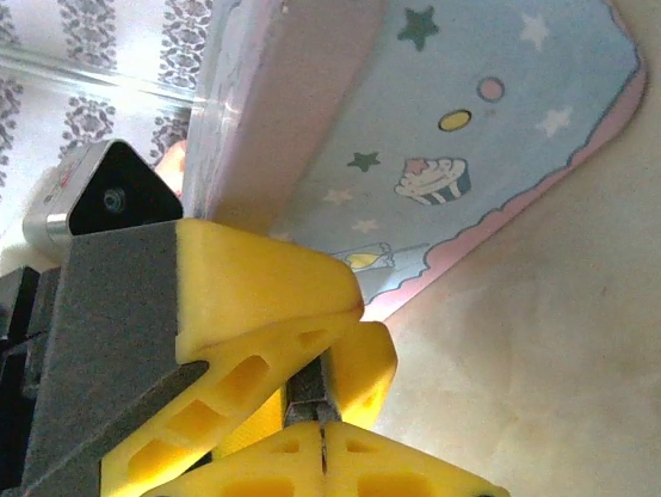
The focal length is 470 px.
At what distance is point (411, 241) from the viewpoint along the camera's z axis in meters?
0.128

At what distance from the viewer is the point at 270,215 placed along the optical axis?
11.3 centimetres

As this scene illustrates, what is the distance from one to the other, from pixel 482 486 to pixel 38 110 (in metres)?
0.859

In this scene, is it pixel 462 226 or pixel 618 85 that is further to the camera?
pixel 462 226

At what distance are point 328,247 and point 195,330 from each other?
56 mm

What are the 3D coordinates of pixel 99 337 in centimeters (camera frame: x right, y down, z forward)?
(-4.2, 1.6, 8.3)

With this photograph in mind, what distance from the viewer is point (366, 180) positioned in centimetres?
10.6

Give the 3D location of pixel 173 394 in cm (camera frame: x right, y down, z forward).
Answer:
(-2.6, 2.5, 7.7)

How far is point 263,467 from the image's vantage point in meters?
0.070

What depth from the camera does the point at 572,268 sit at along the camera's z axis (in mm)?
103

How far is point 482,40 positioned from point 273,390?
0.243ft

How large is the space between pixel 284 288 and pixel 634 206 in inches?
2.78

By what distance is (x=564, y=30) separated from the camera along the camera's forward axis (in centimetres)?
8.2

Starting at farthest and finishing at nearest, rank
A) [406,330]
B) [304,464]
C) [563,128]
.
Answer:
[406,330]
[563,128]
[304,464]

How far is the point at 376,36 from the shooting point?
7.6cm

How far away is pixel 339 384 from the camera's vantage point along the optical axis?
0.106 m

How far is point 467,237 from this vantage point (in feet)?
0.419

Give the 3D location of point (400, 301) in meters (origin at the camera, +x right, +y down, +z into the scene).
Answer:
(0.024, 0.018, 0.159)

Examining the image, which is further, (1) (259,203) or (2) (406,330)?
(2) (406,330)

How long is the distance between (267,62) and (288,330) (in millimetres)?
47

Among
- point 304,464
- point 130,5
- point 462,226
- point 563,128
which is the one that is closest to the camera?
point 304,464

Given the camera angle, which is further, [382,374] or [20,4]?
[20,4]
